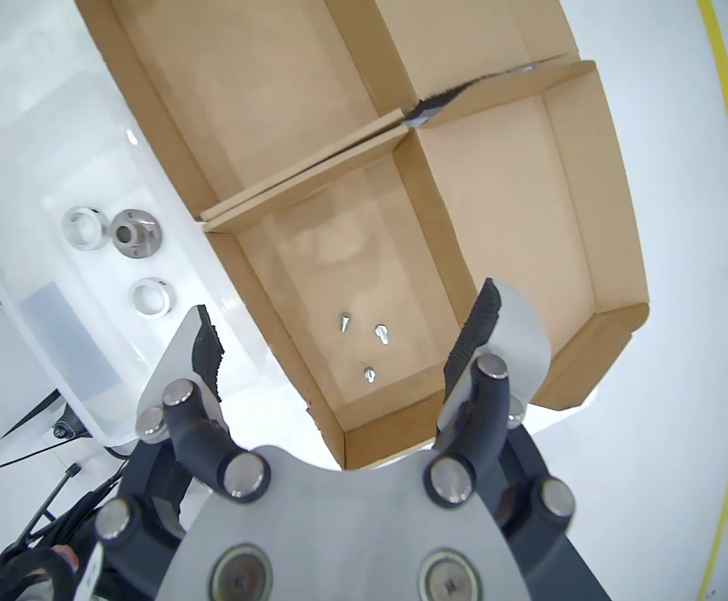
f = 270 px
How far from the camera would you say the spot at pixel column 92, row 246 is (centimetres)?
30.5
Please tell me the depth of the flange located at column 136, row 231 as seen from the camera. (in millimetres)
290
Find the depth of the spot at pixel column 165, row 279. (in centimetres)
32.6
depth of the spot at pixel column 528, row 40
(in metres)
0.298
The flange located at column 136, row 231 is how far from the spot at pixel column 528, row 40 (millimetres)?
503
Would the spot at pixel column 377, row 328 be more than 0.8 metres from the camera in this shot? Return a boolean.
False
